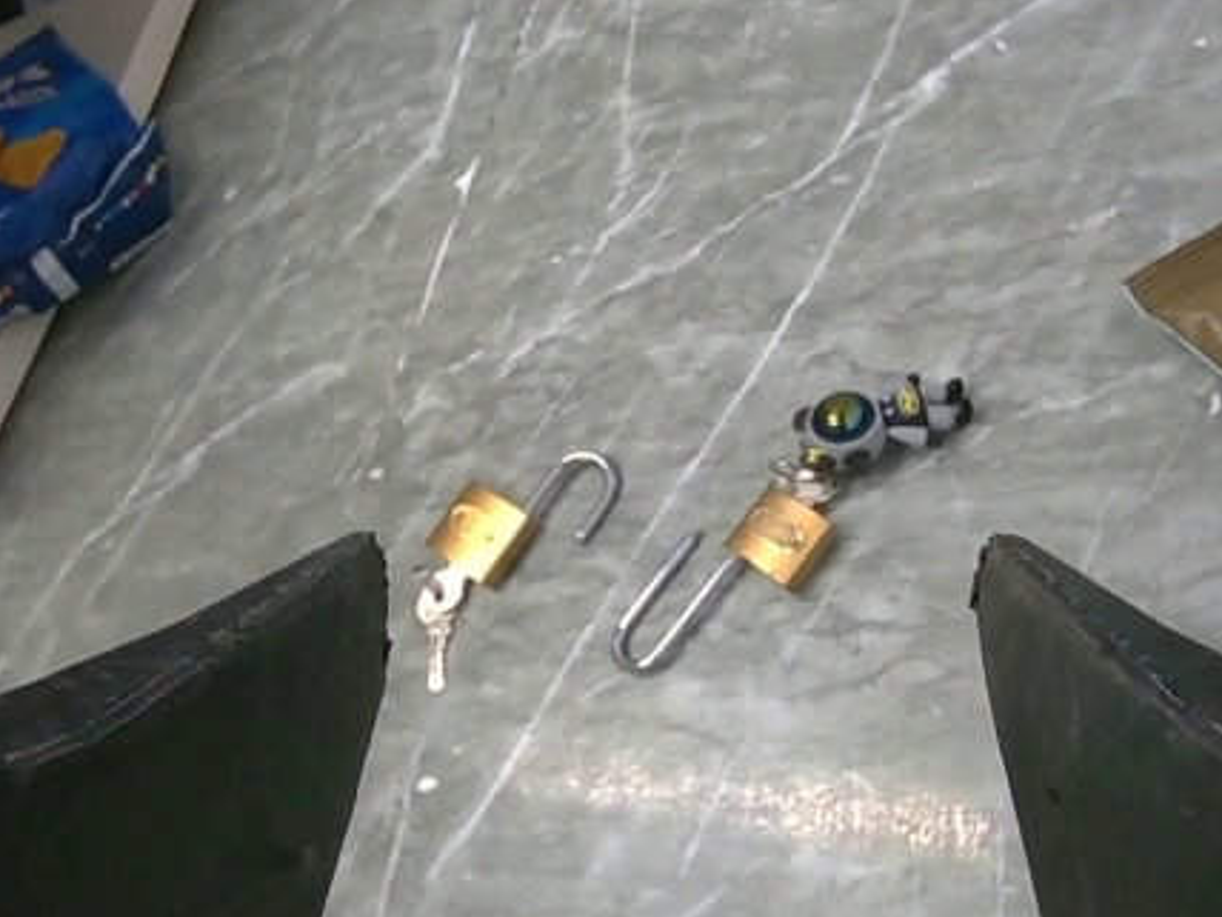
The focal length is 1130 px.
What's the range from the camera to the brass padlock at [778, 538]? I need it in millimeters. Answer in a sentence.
The brass padlock at [778, 538] is at a depth of 370 millimeters.
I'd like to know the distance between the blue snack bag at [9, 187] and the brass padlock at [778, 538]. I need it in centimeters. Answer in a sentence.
Measured point to point, the blue snack bag at [9, 187] and the brass padlock at [778, 538] are 48.7 centimeters apart.
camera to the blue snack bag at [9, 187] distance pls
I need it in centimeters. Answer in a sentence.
The blue snack bag at [9, 187] sits 59.5 centimeters from the camera.
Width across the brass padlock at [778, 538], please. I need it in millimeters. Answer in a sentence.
The width of the brass padlock at [778, 538] is 31 millimeters.
